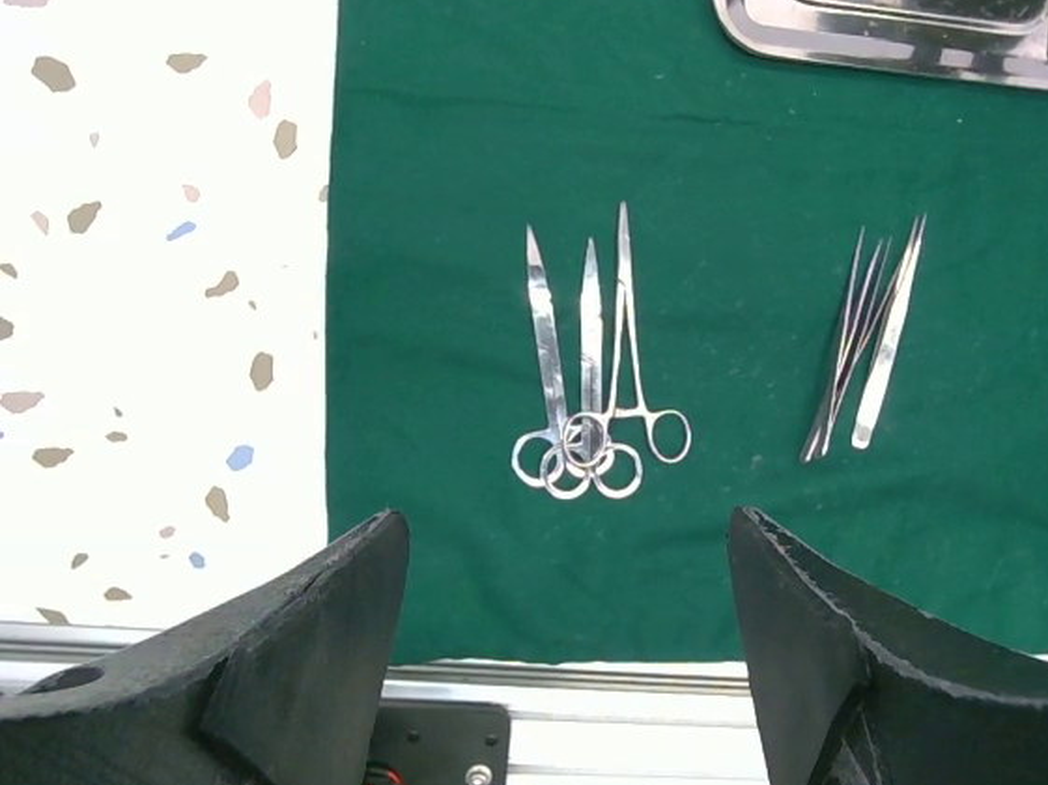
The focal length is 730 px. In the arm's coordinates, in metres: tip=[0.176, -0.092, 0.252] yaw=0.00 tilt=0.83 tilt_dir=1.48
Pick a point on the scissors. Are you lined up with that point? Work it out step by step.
Scissors: pixel (587, 421)
Going straight down, the gripper lands at: (541, 440)
Gap right in the image ≈ 0.024 m
Gap up in the image ≈ 0.010 m
Image right, in the arm's axes = (cos(yaw), sin(yaw)) = (cos(0.00), sin(0.00)) = (1.000, 0.000)
Image up, in the arm's axes = (-sin(yaw), cos(yaw)) = (0.000, 1.000)
Move = gap right × image right + gap up × image up = 0.024 × (1.000, 0.000) + 0.010 × (0.000, 1.000) = (0.024, 0.010) m
Target = tip + move = (0.176, -0.092) + (0.024, 0.010) = (0.200, -0.082) m
Length of the move = √(0.024² + 0.010²) = 0.026 m
Lined up (within 0.02 m)? 0.026 ≥ 0.02, so no
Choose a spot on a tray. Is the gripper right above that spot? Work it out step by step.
Tray: pixel (1011, 15)
Going straight down, the gripper lands at: (541, 440)
Gap right in the image ≈ 0.270 m
Gap up in the image ≈ 0.245 m
Image right, in the arm's axes = (cos(yaw), sin(yaw)) = (cos(0.00), sin(0.00)) = (1.000, 0.000)
Image up, in the arm's axes = (-sin(yaw), cos(yaw)) = (0.000, 1.000)
Move = gap right × image right + gap up × image up = 0.270 × (1.000, 0.000) + 0.245 × (0.000, 1.000) = (0.270, 0.245) m
Target = tip + move = (0.176, -0.092) + (0.270, 0.245) = (0.446, 0.153) m
Length of the move = √(0.270² + 0.245²) = 0.365 m
Lined up (within 0.02 m)? 0.365 ≥ 0.02, so no
